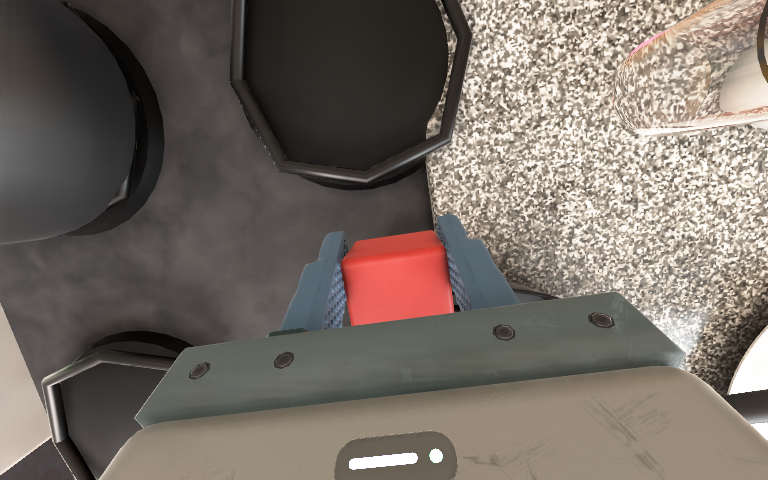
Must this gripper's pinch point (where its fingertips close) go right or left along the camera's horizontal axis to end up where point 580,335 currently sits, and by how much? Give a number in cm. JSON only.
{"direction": "right", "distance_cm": 3.6}

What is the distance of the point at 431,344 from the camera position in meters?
0.068

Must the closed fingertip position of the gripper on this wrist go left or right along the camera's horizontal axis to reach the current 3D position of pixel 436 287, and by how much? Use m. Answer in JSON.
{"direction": "right", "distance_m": 0.019}

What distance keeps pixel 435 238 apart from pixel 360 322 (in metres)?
0.054

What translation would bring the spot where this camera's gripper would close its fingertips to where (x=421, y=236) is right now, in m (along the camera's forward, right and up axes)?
(-0.002, 0.015, 0.002)

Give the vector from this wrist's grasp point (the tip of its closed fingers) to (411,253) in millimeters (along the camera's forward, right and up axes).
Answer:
(-30, 7, -6)

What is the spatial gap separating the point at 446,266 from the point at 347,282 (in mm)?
44

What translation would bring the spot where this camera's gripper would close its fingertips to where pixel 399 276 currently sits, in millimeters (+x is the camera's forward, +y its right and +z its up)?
(-29, 2, -16)

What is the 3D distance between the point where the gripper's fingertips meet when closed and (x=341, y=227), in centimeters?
12.5

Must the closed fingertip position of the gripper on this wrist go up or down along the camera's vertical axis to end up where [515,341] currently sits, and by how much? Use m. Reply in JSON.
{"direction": "down", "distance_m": 0.022}

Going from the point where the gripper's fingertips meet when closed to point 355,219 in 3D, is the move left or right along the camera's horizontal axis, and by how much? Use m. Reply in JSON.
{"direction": "left", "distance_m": 0.030}

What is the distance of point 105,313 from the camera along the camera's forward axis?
1.009ft

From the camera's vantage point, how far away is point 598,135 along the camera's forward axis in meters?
0.242

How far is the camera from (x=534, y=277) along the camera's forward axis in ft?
0.874

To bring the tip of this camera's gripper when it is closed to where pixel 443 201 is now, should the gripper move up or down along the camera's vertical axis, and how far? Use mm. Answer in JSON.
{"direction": "up", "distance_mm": 32}

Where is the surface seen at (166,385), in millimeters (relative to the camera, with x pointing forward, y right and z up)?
(71, -50, -33)

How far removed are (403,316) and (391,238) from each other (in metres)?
0.047

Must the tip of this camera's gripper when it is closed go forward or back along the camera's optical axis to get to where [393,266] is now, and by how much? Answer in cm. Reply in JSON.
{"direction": "back", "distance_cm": 2.9}

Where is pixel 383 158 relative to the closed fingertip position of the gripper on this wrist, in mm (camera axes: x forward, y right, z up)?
(89, -5, 67)

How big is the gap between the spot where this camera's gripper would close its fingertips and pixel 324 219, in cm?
13.1
